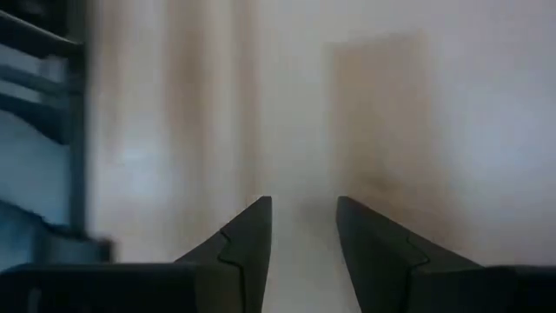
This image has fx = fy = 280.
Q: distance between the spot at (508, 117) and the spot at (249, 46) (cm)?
Roughly 10.8cm.

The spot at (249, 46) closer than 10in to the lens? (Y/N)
Y.

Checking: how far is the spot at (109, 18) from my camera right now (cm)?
Roughly 17.2cm.

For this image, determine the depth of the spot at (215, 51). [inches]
Roughly 5.6in.

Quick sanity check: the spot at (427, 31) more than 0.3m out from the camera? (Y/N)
N.

